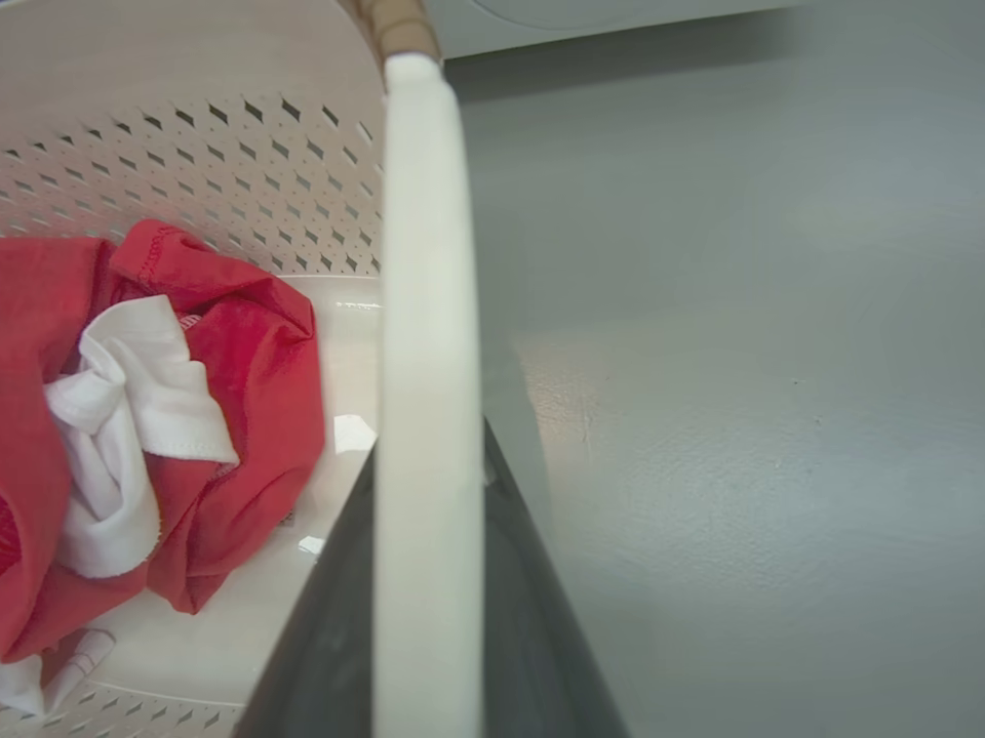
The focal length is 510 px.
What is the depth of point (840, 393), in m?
0.176
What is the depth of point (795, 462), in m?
0.176
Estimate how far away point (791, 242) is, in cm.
18.9
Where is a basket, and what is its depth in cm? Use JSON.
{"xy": [35, 116], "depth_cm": 15.5}
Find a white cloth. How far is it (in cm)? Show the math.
Pixel: (135, 406)
Edges: (132, 300), (151, 552)
Size in the image = sqrt((151 - 132)**2 + (552 - 300)**2) = 253 px
Physical size ~ 8.5 cm
Distance from the camera = focal length * physical size / size in the image = 510 * 8.5 / 253 = 17.1 cm
